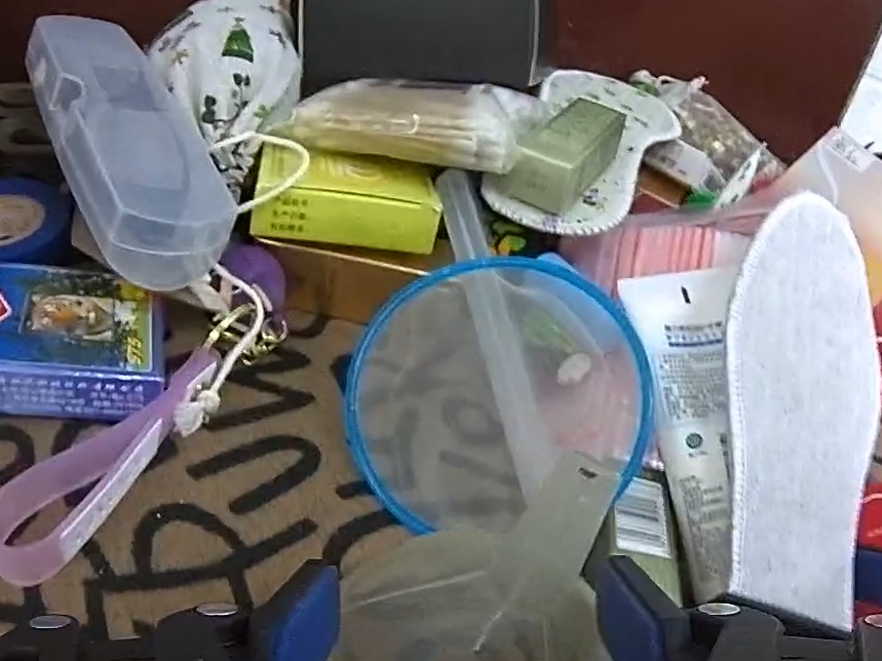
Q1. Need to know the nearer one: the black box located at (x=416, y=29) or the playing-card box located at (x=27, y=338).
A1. the playing-card box

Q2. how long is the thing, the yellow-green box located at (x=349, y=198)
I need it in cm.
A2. approx. 5.6 cm

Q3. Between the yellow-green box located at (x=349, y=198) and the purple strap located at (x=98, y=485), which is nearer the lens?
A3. the purple strap

